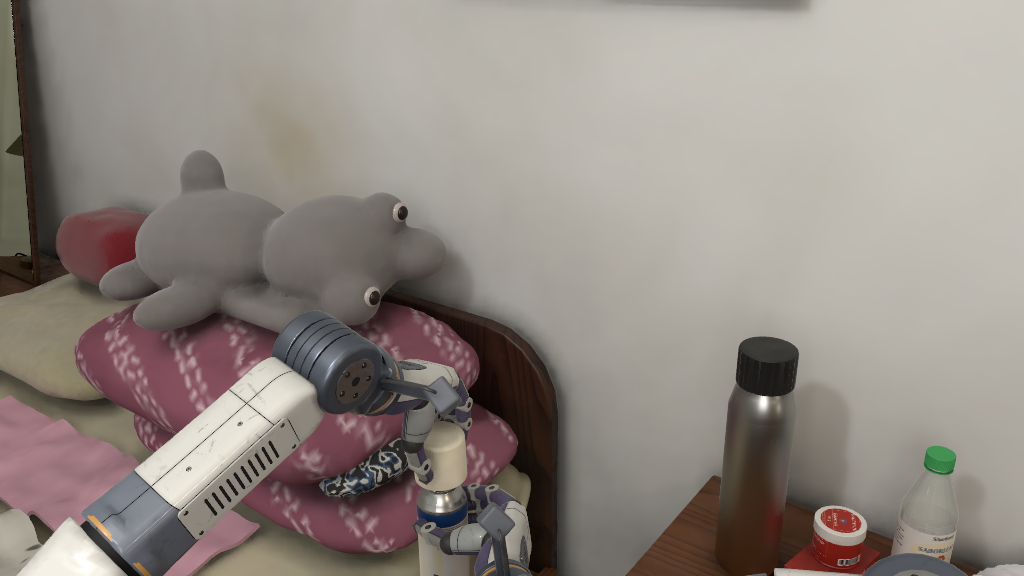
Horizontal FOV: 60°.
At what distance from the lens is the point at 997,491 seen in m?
1.177

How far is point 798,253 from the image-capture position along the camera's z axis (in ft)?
4.047

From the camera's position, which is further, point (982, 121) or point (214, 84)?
point (214, 84)

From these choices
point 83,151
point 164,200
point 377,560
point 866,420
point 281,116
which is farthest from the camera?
point 83,151

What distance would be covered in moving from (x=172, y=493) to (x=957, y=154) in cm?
94.9

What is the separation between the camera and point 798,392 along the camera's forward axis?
1.304 metres

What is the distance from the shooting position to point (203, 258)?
1.430 m

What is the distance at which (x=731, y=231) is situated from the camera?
1283 millimetres

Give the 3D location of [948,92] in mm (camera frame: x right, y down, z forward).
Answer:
(521, -234, 1055)

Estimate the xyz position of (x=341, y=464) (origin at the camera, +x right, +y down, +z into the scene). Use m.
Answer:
(-0.244, 0.252, 1.262)

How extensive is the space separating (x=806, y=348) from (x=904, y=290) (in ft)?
0.546

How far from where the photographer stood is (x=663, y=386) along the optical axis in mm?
1446

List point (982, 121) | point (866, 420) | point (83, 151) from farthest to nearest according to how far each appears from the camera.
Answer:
point (83, 151)
point (866, 420)
point (982, 121)

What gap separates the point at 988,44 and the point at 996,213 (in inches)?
7.89

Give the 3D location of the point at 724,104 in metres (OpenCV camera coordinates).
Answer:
(0.295, -0.255, 1.226)

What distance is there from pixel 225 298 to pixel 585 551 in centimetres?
81.3

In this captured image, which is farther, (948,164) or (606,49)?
(606,49)

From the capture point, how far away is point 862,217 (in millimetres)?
1164

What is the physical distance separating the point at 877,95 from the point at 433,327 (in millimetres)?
776

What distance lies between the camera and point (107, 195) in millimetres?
2309

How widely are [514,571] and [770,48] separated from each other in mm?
756

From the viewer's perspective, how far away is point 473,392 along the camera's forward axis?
165.7cm

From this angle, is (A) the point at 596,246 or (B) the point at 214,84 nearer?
(A) the point at 596,246
